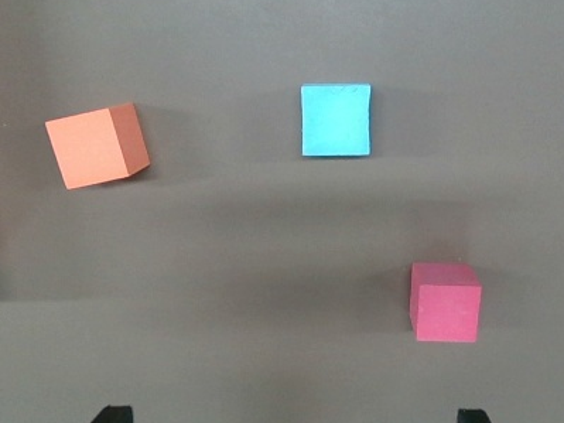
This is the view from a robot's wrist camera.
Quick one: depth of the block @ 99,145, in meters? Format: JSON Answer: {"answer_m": 0.476}
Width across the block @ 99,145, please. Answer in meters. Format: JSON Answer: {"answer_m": 0.077}
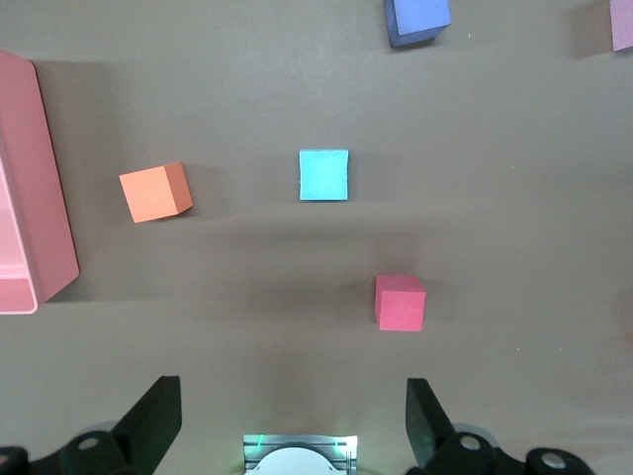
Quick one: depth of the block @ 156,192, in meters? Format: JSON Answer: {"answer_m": 0.474}
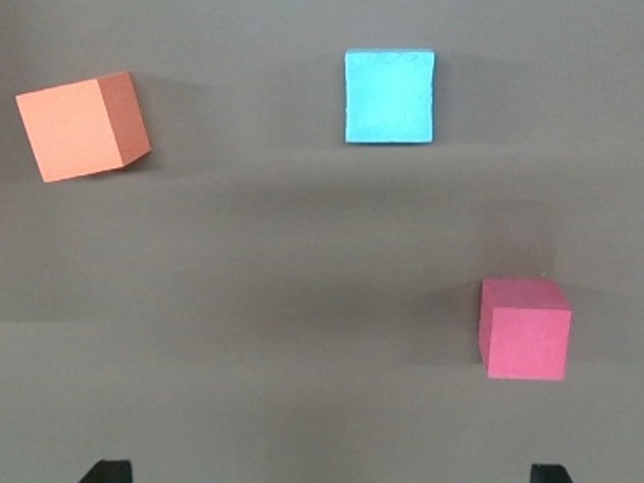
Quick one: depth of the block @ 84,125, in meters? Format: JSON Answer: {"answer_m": 0.457}
